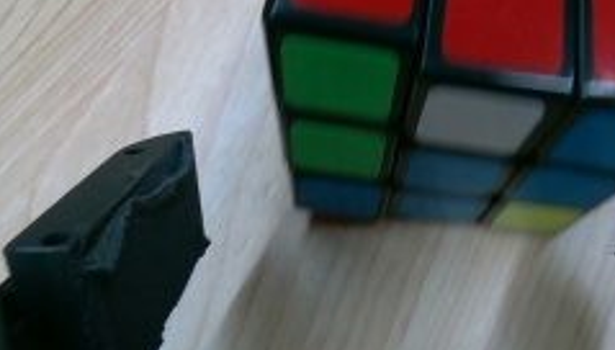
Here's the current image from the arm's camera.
As the crow flies, the cube at (x=495, y=34) to the spot at pixel (x=485, y=286) is 6.0 cm.
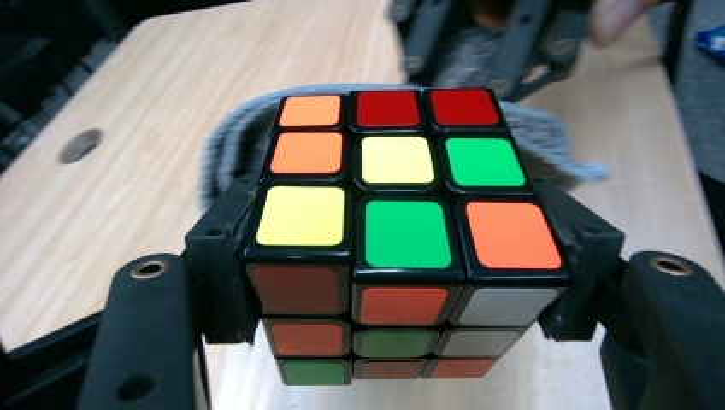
As the crow flies, the cube at (x=402, y=212) to the spot at pixel (x=281, y=388) is 16.0 cm.
